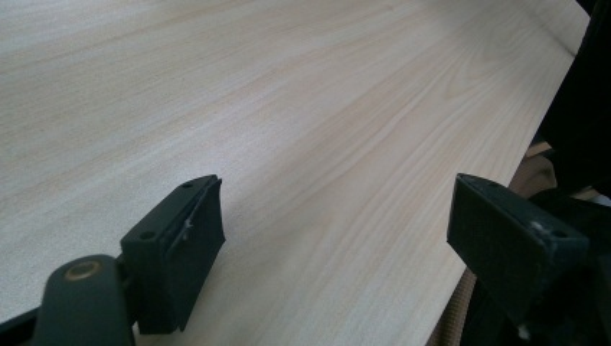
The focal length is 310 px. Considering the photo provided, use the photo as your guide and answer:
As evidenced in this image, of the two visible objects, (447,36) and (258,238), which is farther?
(447,36)

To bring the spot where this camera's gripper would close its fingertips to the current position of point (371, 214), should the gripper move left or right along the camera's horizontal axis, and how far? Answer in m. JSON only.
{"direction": "right", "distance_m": 0.022}

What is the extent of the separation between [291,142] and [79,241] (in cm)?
9.2

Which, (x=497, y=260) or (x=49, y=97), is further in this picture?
(x=49, y=97)

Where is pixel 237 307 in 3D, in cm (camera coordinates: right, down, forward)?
(-2.4, 4.9, 11.3)

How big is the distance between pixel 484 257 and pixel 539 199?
0.288 metres

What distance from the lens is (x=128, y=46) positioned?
136 mm

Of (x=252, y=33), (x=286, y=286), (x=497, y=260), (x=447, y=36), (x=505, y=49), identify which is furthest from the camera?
(x=505, y=49)

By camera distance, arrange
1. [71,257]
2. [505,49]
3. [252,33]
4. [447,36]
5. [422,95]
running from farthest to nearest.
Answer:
[505,49] > [447,36] > [422,95] > [252,33] > [71,257]

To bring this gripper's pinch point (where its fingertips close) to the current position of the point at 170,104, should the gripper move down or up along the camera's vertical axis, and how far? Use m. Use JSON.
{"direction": "up", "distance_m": 0.036}

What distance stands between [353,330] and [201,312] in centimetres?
6.1

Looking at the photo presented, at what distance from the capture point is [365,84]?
0.190 m

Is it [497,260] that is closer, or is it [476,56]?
[497,260]

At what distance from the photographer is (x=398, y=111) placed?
0.630 feet

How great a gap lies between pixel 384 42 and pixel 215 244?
0.185 m

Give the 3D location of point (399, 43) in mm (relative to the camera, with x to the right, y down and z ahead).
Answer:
(69, -92, 223)

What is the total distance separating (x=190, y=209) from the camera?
0.249 feet

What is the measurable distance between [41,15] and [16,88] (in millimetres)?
37

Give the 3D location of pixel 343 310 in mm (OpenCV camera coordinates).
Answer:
(16, 57, 129)

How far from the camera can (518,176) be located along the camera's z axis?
11.73 inches

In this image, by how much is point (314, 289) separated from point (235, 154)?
6.6 centimetres

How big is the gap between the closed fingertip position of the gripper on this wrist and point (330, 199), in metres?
0.036

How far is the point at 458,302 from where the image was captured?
0.219m

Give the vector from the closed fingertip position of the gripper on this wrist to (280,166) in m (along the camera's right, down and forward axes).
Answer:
(-0.022, -0.009, 0.031)

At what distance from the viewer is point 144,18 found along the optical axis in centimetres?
14.6

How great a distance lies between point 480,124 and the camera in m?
0.223

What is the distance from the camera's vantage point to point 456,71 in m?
0.239
